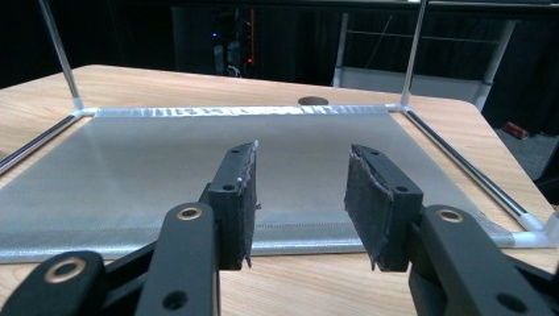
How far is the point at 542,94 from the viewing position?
1658mm

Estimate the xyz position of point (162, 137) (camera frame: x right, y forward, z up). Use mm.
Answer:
(-146, 360, 26)

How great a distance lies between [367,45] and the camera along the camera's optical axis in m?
1.68

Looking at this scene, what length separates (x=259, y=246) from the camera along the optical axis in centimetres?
21.1

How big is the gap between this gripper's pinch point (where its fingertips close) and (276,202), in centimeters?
14.8

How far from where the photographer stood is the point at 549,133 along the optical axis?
1738 mm

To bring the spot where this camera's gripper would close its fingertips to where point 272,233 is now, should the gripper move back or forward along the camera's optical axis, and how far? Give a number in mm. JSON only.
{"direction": "forward", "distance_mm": 111}

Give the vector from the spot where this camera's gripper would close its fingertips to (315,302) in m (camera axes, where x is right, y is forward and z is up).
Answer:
(0.014, 0.064, -0.082)

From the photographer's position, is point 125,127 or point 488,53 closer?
point 125,127

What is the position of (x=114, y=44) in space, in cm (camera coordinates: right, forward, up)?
(-79.2, 136.9, 54.9)

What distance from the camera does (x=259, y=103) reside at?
18.18 inches

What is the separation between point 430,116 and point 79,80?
0.64m

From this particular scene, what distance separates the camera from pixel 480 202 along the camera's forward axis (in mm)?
256

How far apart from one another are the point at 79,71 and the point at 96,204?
1.673 feet

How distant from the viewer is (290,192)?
267mm

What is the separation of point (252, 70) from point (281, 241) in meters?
1.96

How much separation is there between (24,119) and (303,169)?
16.23 inches

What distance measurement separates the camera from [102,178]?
285 millimetres

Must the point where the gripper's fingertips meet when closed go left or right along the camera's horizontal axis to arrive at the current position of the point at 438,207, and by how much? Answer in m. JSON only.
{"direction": "right", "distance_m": 0.032}

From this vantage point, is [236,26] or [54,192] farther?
[236,26]

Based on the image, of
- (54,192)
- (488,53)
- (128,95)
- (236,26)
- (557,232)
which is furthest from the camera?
(236,26)

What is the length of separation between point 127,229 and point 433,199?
26.3 centimetres

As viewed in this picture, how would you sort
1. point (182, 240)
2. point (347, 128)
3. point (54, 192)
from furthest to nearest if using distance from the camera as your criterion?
point (347, 128)
point (54, 192)
point (182, 240)

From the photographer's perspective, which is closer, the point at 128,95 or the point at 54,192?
the point at 54,192

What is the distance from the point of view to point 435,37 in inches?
63.41

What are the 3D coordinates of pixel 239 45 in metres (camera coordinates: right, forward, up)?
(-0.268, 1.950, 0.768)

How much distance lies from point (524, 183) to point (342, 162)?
0.582 ft
